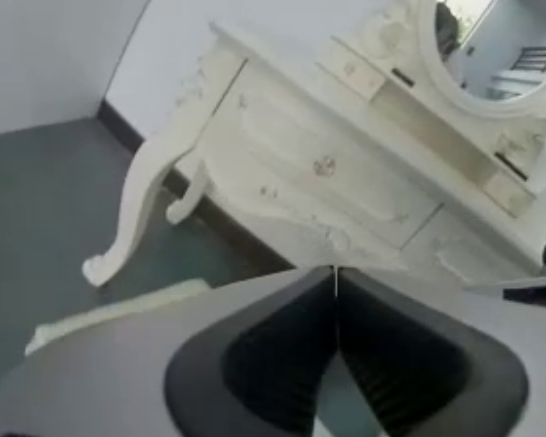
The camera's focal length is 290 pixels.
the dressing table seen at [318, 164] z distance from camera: 44.7 centimeters
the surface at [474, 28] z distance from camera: 55.6 centimeters
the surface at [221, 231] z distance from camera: 118.7 centimeters
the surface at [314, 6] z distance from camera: 69.1 centimeters
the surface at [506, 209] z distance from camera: 64.6 centimeters
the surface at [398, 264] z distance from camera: 51.1 centimeters
